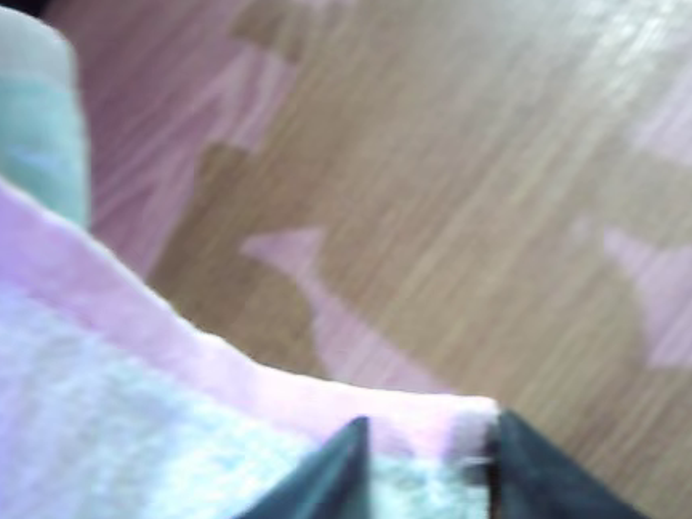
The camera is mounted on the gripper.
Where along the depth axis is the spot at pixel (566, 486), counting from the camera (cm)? Roughly 9.8 cm.
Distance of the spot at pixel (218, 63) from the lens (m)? 0.247 m, roughly.
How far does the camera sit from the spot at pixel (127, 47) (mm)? About 284 mm from the camera.
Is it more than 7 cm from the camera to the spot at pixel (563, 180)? yes
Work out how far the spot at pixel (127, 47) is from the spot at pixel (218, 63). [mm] Roughly 57 mm.
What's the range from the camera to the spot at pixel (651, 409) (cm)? It's roughly 12.0 cm from the lens.
